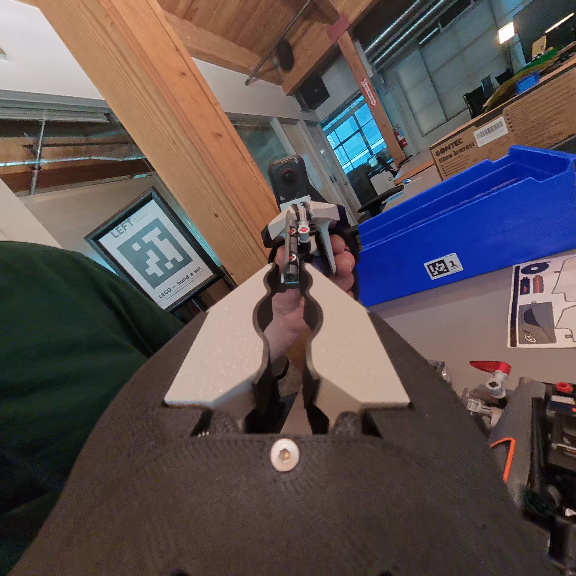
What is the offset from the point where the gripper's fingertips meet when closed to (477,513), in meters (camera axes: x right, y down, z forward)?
(0.033, 0.054, -0.110)

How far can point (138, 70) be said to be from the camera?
1.656 ft

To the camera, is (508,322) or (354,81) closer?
(508,322)

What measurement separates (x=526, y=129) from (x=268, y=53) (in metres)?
4.157

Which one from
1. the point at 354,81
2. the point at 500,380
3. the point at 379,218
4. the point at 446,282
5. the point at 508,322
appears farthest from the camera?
the point at 354,81

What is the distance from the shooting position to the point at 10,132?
199.9cm

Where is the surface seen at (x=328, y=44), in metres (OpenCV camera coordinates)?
(0.670, -3.985, 3.951)

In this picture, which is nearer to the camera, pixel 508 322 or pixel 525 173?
pixel 508 322

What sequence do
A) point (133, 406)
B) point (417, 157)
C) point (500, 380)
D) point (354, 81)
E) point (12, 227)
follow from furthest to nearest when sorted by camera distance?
point (354, 81) → point (417, 157) → point (12, 227) → point (500, 380) → point (133, 406)

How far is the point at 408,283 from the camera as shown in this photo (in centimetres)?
37.5

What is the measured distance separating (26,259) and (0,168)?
127.75 inches

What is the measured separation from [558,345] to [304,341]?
541 millimetres

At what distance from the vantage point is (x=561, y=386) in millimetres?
136

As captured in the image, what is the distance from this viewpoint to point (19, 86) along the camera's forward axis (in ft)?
4.736

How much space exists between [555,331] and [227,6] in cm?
447.9

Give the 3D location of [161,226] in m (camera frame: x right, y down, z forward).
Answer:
(-0.362, -0.177, 0.689)

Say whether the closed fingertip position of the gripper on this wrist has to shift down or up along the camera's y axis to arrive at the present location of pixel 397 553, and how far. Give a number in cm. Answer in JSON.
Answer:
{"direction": "down", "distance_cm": 5.7}

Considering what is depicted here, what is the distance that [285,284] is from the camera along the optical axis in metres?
0.134

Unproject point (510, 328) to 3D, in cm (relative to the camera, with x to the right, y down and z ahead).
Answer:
(21.8, 3.9, 23.6)

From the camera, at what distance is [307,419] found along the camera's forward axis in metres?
0.285

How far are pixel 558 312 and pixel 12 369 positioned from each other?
0.492m

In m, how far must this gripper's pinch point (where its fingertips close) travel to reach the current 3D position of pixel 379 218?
0.444

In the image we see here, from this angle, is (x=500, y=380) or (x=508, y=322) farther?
(x=508, y=322)

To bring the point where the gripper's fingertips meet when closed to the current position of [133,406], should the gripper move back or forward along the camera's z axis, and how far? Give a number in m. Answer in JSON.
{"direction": "back", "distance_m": 0.091}

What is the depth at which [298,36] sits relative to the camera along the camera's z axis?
402.9 centimetres

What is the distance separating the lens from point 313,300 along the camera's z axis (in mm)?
101

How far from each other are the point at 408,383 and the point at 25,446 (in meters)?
0.292
